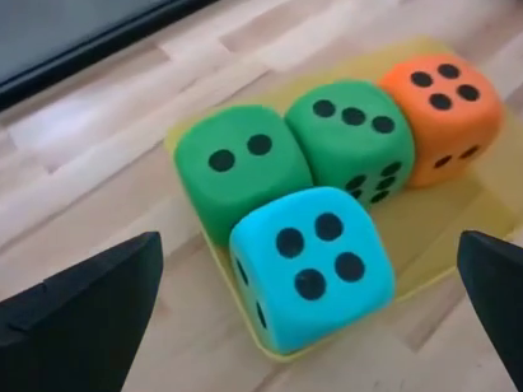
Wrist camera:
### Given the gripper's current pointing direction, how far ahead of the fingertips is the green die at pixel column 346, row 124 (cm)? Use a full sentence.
The approach-axis offset between the TCP and the green die at pixel column 346, row 124 is 18.7 centimeters.

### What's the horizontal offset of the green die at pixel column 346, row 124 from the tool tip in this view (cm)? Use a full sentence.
Taken left-right from the claw, the green die at pixel column 346, row 124 is located 3.9 centimeters right.

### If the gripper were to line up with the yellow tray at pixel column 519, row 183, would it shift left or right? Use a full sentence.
In this image, the yellow tray at pixel column 519, row 183 sits on the gripper's right.

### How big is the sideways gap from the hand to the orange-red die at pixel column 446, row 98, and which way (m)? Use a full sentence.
I need to move sideways to line up with the orange-red die at pixel column 446, row 98, and the move is 0.115 meters right.

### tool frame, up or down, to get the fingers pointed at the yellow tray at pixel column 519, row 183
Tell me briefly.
Move the gripper down.

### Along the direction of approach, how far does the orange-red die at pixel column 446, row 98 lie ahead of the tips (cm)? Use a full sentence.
The axial distance from the jaws to the orange-red die at pixel column 446, row 98 is 20.8 centimeters.

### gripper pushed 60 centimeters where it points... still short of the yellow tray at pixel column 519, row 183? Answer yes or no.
No

